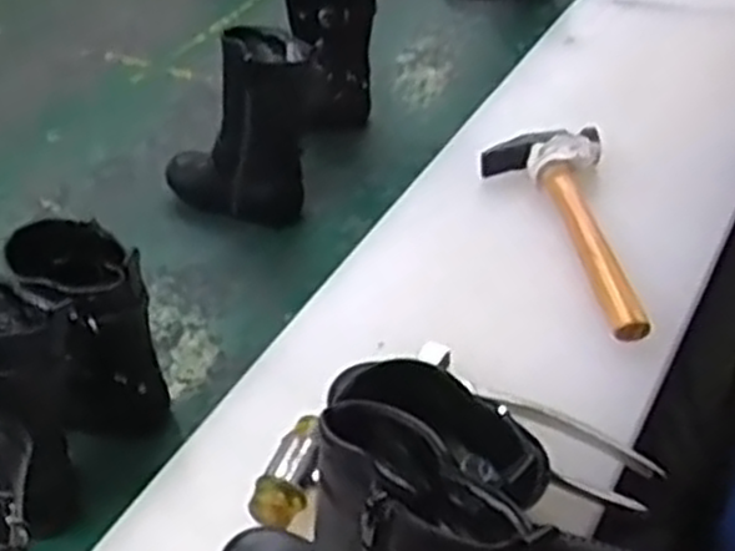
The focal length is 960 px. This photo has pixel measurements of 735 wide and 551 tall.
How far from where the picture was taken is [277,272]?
82.8 cm

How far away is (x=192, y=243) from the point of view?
0.863 meters

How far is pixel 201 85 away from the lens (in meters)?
1.104

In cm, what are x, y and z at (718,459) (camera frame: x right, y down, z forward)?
(23.4, 12.3, 65.8)

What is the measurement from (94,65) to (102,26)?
0.121 meters

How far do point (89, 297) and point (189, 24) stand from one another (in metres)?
0.767

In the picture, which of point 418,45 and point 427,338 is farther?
point 418,45

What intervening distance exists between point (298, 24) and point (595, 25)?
12.39 inches

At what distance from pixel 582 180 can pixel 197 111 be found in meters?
0.455

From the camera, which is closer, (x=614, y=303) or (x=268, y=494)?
(x=268, y=494)

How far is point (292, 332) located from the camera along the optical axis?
0.698 metres

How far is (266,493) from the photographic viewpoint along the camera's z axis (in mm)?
547

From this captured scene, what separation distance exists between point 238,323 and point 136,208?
0.721ft

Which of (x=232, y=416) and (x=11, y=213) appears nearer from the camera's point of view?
(x=232, y=416)

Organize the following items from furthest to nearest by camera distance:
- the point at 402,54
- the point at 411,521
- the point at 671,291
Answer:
the point at 402,54 > the point at 671,291 > the point at 411,521

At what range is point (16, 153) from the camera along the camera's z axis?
3.235 ft

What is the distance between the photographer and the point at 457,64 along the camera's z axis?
1.131m

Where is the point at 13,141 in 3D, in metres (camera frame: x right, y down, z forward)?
(-0.385, -0.146, 1.026)

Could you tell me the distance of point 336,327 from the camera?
27.05 inches

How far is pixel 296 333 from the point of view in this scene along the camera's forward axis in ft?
2.281

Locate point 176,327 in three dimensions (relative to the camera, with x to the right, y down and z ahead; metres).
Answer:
(-0.155, 0.042, 0.770)

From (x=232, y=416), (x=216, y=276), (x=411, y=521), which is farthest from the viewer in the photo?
(x=216, y=276)

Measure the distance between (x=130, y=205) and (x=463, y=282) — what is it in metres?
0.393
